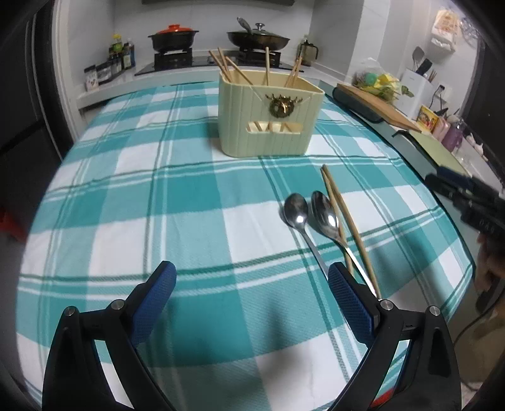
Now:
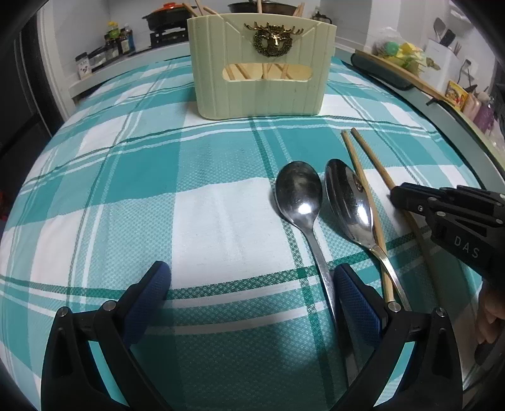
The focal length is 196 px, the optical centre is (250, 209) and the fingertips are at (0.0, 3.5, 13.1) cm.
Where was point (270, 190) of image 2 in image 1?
[279, 208]
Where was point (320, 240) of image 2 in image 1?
[309, 236]
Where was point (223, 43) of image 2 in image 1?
[250, 107]
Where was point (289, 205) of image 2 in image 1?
[291, 217]
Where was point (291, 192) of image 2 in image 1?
[293, 210]
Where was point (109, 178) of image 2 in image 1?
[165, 196]
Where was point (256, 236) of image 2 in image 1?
[277, 235]
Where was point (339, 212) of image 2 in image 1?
[318, 220]
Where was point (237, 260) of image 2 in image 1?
[269, 250]
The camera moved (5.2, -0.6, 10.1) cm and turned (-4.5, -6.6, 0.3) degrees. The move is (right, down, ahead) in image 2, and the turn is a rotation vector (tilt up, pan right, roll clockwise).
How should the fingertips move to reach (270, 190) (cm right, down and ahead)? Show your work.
In image 1: (279, 208)
Lens distortion: small
Without the rotation = (279, 208) rotated by (4.5, 6.6, -0.3) degrees = (303, 192)
Parallax in x = 303 - 270 = 33 px
Pixels from centre = 303 - 250 = 53 px
Depth = (focal length · move right - pixels from centre · move ahead) / parallax = (196 · 5.2 - 53 · 10.1) / 33 = (1019.2 - 535.3) / 33 = 483.9 / 33 = 14.7 cm
Right of the camera = (x - centre x) · depth / focal length = (270 - 250) · 14.7 / 196 = 1.5 cm
Down from the camera = (y - centre y) · depth / focal length = (190 - 209) · 14.7 / 196 = -1.4 cm
Offset = (right, down, depth) - fingertips = (1.5, -1.4, 14.7) - (0.0, 3.5, 13.1) = (1.5, -4.9, 1.6) cm
Between the fingers? no
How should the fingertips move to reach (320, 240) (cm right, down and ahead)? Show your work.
In image 1: (309, 236)
Lens distortion: small
Without the rotation = (309, 236) rotated by (4.5, 6.6, -0.3) degrees = (334, 221)
Parallax in y = 221 - 240 = -19 px
Pixels from centre = 221 - 209 = 12 px
Depth = (focal length · move down - pixels from centre · move ahead) / parallax = (196 · (-0.6) - 12 · 10.1) / (-19) = (-117.6 - 121.2) / (-19) = -238.8 / (-19) = 12.6 cm
Right of the camera ≈ 4.8 cm
Down from the camera ≈ 2.1 cm
Offset = (right, down, depth) - fingertips = (4.8, 2.1, 12.6) - (0.0, 3.5, 13.1) = (4.8, -1.4, -0.5) cm
Between the fingers? maybe
